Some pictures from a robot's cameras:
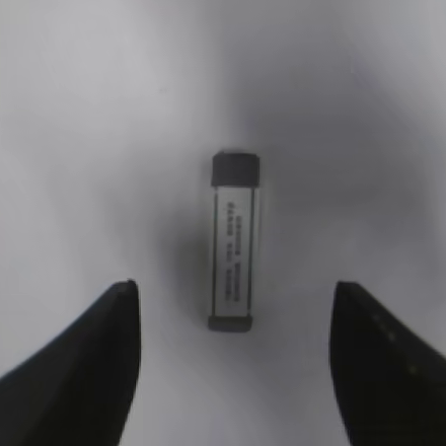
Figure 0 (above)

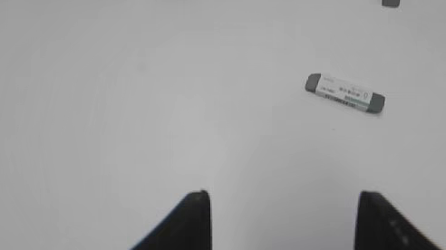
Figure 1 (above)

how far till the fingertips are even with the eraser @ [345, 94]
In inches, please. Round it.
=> Roughly 10 inches
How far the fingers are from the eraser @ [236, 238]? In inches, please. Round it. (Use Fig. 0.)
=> Roughly 2 inches
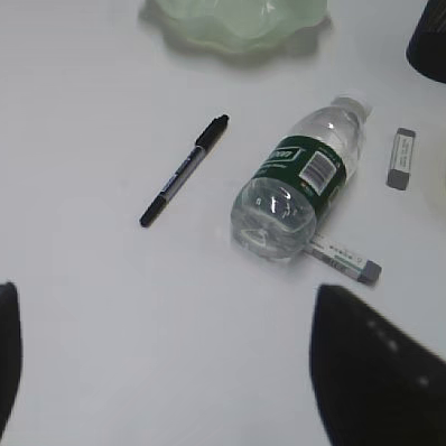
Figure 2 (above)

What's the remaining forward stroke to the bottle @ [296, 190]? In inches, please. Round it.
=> Roughly 10 inches
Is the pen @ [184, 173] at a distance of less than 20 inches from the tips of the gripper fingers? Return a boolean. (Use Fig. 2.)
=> True
